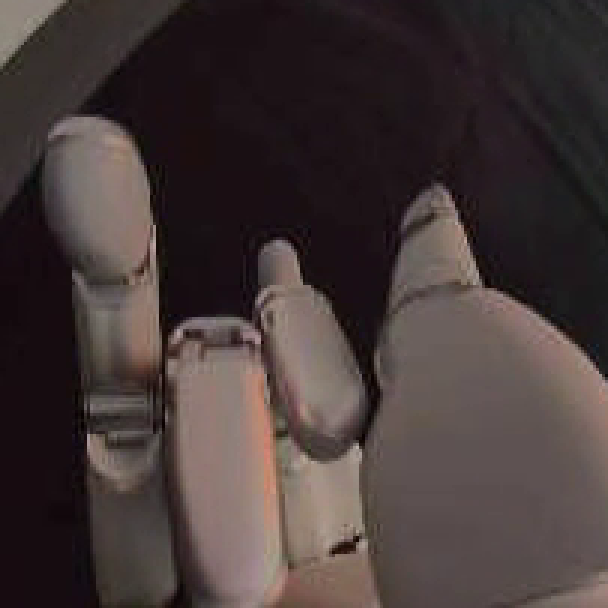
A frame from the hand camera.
[request] How far away does pixel 606,193 sit from the point where this was shot?
[reply] 0.896 m
[request] How far away does pixel 546,82 sit from the point where this was shot?
[reply] 0.933 m
[request] How far away does pixel 579,232 sit from the point where this was shot?
[reply] 0.838 m
[request] How far away does pixel 82,31 sit from the point where this was shot?
[reply] 0.204 m
